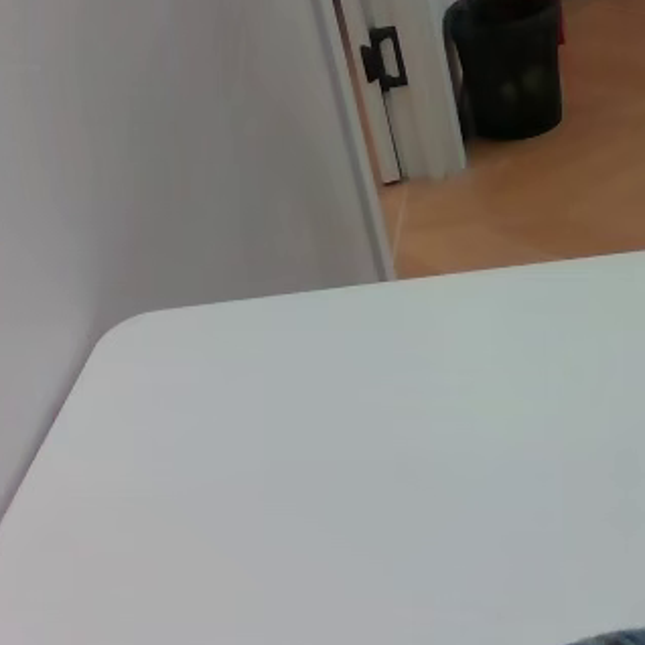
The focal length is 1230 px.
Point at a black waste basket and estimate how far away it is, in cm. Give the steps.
Location: (504, 31)
Opposite edges: (462, 65), (559, 62)
Size in pixels = √((559 − 462)² + (65 − 62)²) = 97 px
Actual size ≈ 19.8 cm
Depth = focal length × actual size ÷ size in pixels = 1230 × 19.8 ÷ 97 = 251.1 cm
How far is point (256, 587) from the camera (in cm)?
50.8
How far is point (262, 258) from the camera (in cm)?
107.9
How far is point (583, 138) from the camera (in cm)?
253.1
